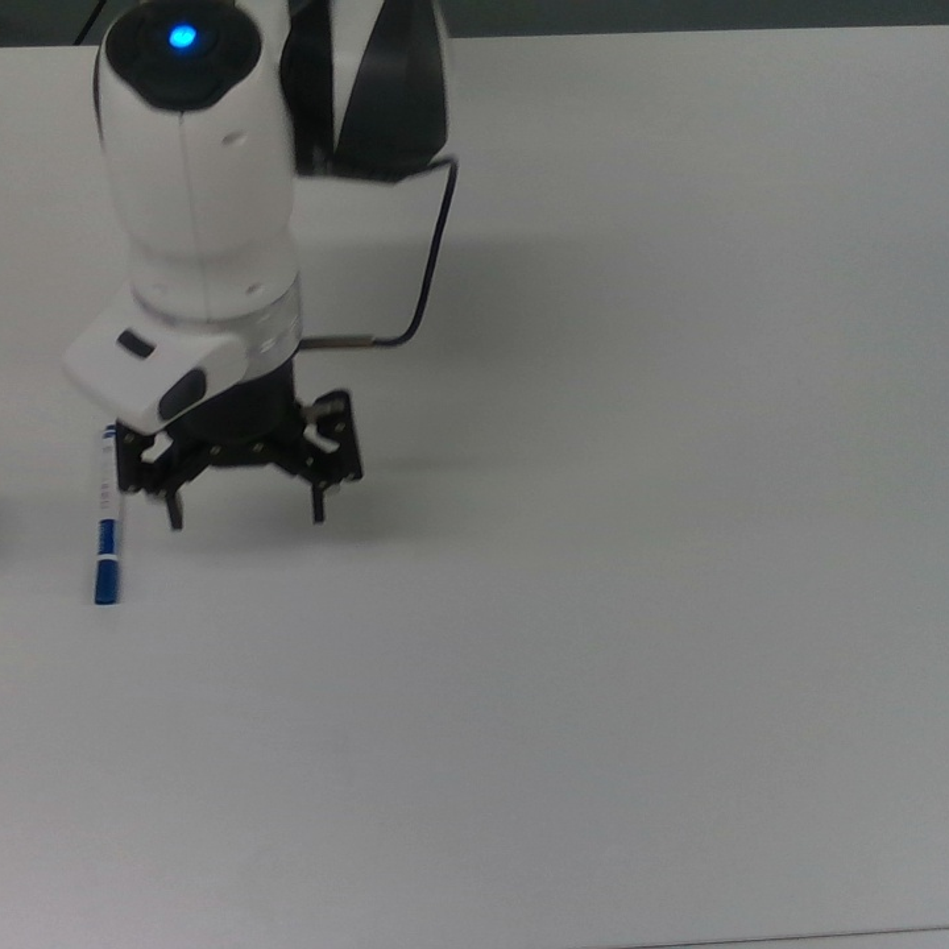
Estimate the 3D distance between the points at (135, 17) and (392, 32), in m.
0.130
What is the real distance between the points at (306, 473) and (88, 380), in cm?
17.9
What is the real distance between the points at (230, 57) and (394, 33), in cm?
10.9
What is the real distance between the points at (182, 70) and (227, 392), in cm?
18.6
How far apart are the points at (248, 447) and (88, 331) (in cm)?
13.1
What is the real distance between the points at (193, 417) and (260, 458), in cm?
6.5
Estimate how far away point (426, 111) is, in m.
0.587
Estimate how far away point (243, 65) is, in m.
0.496
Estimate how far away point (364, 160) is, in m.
0.606
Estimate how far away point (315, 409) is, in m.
0.699
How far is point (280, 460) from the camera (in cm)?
70.7
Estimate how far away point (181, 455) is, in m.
0.722
